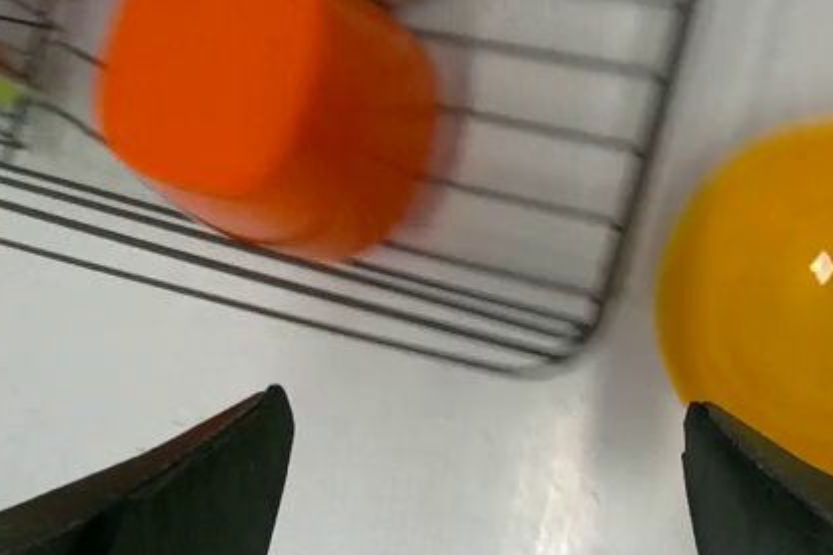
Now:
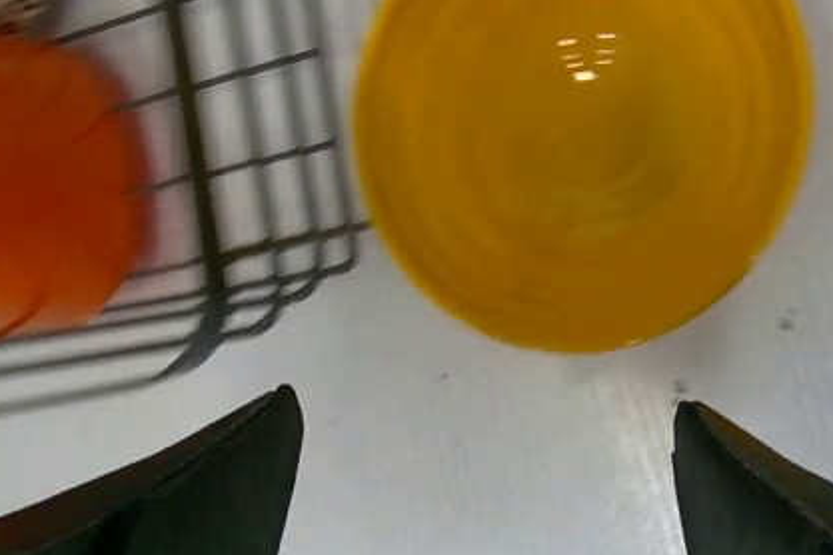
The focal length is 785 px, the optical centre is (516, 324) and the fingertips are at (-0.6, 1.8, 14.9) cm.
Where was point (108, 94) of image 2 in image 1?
[436, 93]
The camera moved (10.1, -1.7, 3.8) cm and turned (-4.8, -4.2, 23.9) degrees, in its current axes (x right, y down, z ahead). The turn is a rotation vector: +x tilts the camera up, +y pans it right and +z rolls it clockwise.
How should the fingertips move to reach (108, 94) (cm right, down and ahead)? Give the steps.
Same point in image 1: (436, 93)
Lens distortion: small
Without the rotation = (436, 93) rotated by (4.8, 4.2, -23.9) degrees = (389, 66)
Parallax in x = 389 - 108 = 281 px
Pixels from centre = 389 - 516 = -127 px
Depth = (focal length * move right - pixels from centre * move ahead) / parallax = (785 * 10.1 - (-127) * 3.8) / 281 = (7928.5 - (-482.6)) / 281 = 8411.1 / 281 = 29.9 cm
Right of the camera: about -15.7 cm
Down from the camera: about -8.9 cm
Offset = (right, down, depth) - fingertips = (-15.7, -8.9, 29.9) - (-0.6, 1.8, 14.9) = (-15.1, -10.7, 15.0) cm
Between the fingers? no
